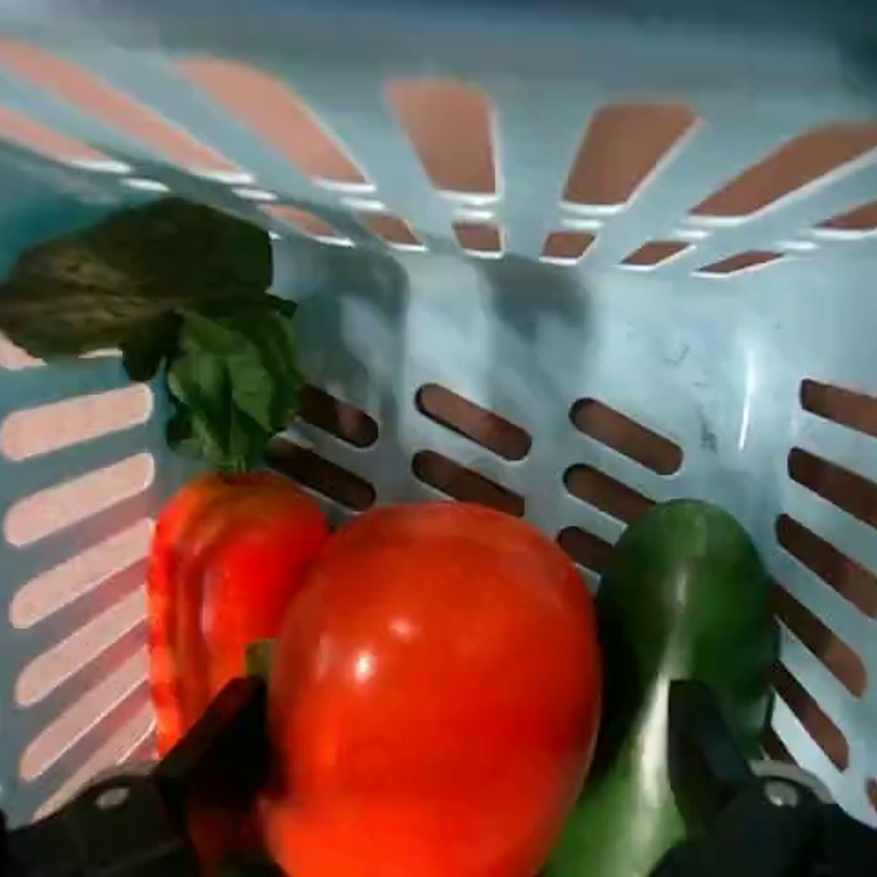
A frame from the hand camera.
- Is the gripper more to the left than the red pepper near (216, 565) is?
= No
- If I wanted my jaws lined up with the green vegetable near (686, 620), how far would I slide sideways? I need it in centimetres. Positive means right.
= 4.8
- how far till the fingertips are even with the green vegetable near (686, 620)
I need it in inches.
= 0.3
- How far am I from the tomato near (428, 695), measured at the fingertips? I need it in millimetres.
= 32
